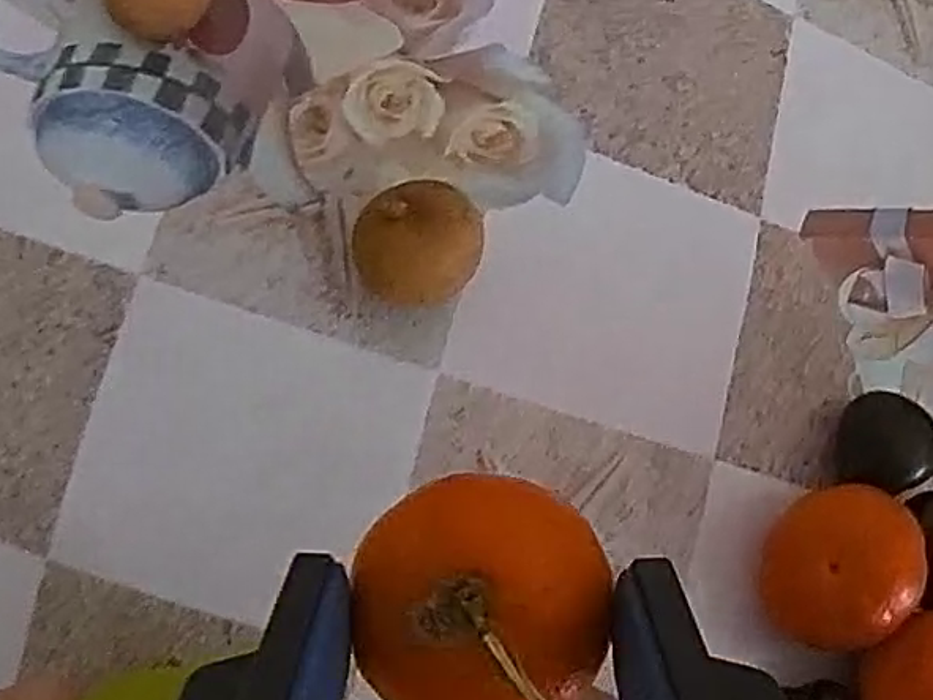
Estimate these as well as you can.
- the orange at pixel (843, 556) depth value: 190 millimetres.
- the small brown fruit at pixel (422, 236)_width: 27 millimetres.
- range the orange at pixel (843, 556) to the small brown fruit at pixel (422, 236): 110 millimetres.
